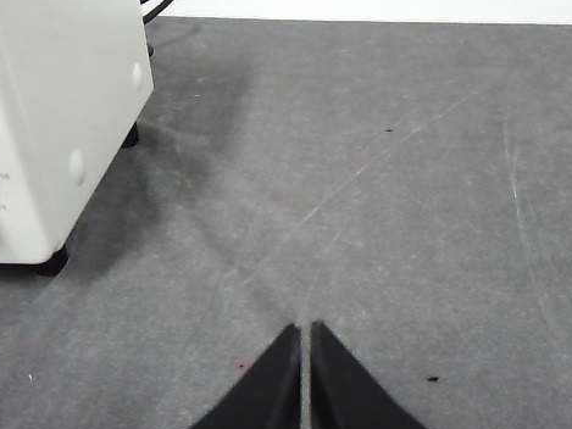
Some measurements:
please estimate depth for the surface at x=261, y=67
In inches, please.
21.7 in, roughly.
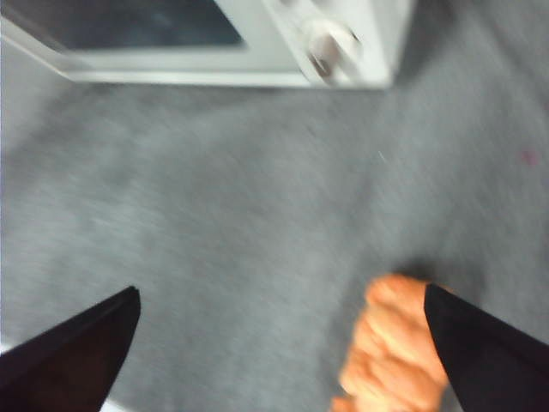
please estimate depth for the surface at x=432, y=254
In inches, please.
10.2 in, roughly.
